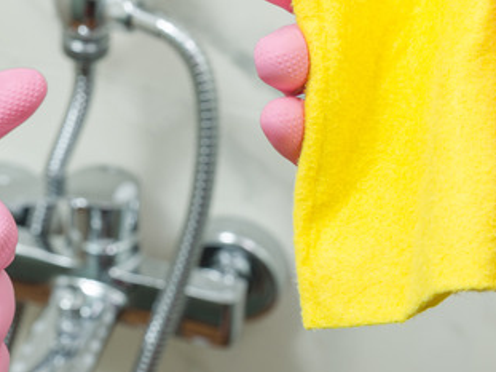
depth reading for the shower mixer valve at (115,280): 84 cm
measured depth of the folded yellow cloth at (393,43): 65 cm
